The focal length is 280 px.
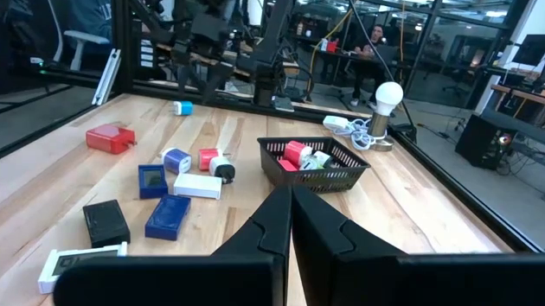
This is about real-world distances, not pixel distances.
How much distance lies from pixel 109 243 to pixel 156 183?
0.109 meters

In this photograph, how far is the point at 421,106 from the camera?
4.421 meters

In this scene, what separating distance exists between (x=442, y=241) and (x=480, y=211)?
0.133 m

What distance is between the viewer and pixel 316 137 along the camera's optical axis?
512 mm

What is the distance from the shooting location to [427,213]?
1.478 feet

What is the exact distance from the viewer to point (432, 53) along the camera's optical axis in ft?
13.642

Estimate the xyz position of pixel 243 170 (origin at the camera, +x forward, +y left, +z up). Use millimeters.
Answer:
(473, 49, -30)

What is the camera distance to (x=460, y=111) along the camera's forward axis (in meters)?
4.201

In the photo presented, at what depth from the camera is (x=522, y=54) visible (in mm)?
3550

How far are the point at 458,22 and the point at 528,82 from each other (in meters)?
1.498

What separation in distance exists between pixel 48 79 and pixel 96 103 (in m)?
0.274

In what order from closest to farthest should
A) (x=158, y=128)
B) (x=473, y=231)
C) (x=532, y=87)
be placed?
(x=473, y=231) < (x=158, y=128) < (x=532, y=87)

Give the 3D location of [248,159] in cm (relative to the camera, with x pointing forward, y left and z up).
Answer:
(51.3, 4.3, -1.2)

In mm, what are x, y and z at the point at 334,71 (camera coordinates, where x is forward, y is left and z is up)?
(4179, -915, 1211)

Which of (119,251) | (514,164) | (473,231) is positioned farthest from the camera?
(514,164)

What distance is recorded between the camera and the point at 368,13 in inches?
157.14

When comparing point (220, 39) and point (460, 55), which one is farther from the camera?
point (460, 55)

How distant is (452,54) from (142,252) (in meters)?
4.943

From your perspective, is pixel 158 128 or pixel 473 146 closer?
pixel 158 128

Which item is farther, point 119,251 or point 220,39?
point 220,39

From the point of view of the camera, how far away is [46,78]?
0.754 meters

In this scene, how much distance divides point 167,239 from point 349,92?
14.154ft

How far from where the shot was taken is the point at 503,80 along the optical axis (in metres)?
3.137
